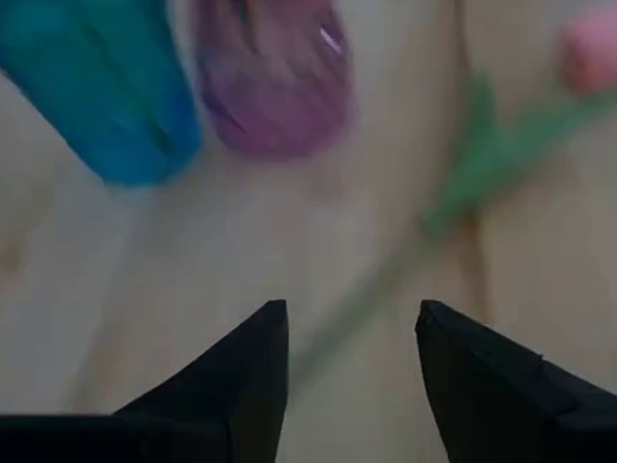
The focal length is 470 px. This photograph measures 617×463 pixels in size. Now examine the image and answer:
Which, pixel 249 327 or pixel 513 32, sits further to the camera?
pixel 513 32

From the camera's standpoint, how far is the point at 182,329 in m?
0.168

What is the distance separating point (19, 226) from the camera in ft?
0.674

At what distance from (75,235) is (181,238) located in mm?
47

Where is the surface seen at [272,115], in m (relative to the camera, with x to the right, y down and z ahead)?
(-0.015, -0.047, 0.192)

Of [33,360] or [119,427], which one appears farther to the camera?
[33,360]

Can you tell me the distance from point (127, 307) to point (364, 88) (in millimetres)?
147

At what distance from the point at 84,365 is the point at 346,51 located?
0.160 meters

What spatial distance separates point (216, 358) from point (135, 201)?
0.149 m

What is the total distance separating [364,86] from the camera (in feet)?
0.761

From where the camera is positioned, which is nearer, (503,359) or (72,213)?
(503,359)

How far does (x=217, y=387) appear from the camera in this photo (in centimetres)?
6.5

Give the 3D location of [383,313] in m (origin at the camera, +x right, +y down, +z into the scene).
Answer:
(0.026, 0.028, 0.162)

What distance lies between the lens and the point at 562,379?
0.068m

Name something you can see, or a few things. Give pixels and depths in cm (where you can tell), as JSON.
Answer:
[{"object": "pink-headed artificial tulip", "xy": [505, 142], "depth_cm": 18.6}, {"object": "ribbed purple glass vase", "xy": [276, 57]}, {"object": "translucent teal glass vase", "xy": [78, 71]}]

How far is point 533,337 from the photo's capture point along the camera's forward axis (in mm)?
151

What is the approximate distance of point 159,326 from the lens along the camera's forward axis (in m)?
0.170

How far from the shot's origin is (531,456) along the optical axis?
2.37 inches
